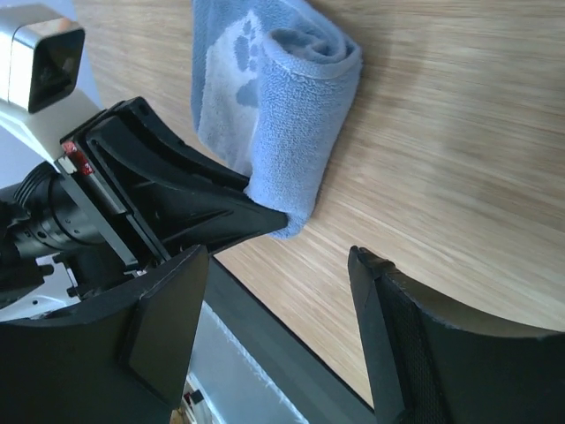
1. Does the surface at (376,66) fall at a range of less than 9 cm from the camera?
no
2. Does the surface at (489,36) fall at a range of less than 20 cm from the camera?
yes
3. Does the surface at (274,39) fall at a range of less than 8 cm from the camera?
no
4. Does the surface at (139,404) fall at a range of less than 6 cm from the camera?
no
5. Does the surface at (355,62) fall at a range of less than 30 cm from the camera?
yes
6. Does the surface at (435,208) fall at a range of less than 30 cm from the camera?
yes
